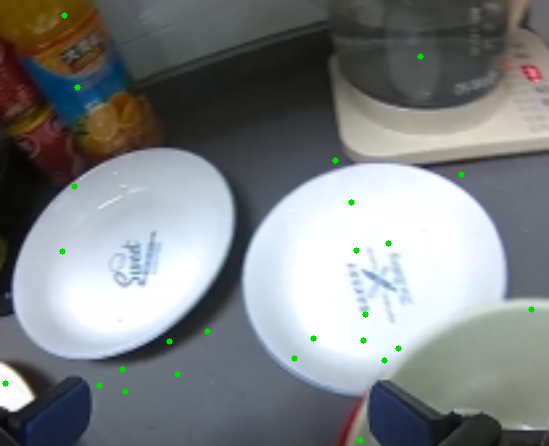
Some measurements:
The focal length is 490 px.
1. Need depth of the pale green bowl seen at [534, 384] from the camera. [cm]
Approximately 20.0 cm.
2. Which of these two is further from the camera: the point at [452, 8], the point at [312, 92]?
The point at [312, 92] is the farther one.
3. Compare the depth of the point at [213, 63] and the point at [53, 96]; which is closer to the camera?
Looks like the point at [53, 96].
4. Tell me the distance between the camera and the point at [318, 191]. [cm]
I'd estimate 35.1 cm.
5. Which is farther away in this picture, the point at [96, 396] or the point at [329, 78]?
My answer is the point at [329, 78].
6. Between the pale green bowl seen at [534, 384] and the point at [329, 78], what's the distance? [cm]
They're about 35.5 cm apart.
